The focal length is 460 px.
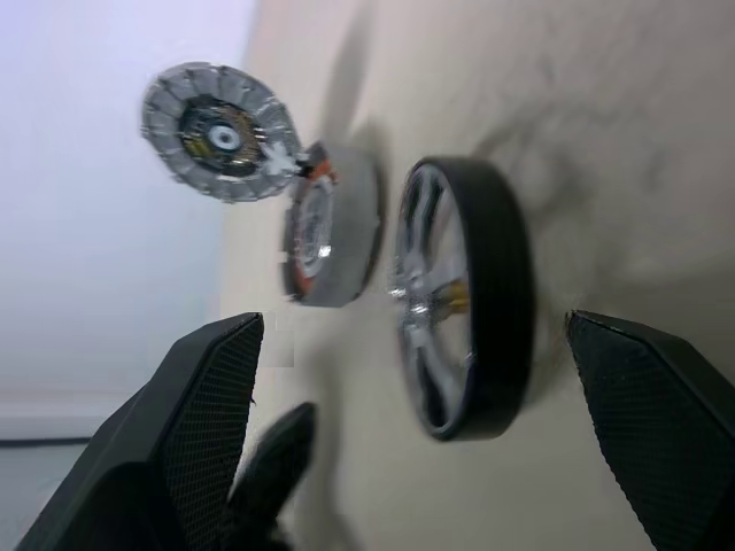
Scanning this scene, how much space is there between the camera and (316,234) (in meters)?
0.251

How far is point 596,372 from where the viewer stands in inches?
3.50

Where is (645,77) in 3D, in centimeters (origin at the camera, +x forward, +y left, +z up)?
(11.1, -7.0, 4.9)

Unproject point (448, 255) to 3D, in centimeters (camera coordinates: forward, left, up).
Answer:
(12.8, -2.4, 0.6)

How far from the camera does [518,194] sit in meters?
0.146

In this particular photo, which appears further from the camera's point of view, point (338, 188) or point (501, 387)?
point (338, 188)

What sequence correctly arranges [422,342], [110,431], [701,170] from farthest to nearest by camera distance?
[422,342]
[701,170]
[110,431]

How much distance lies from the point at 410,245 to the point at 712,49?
0.282 feet

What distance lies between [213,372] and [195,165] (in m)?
0.242

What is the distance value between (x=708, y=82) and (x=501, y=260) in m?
0.058

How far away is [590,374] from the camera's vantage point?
3.58 inches

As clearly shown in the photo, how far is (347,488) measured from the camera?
24.3 cm

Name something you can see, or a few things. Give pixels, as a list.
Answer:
- rotor (459, 299)

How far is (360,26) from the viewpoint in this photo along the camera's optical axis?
0.959 feet

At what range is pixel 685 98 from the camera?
102 millimetres

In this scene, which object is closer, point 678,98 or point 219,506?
point 219,506

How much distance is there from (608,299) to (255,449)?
0.212 metres

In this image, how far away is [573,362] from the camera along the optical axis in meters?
0.119
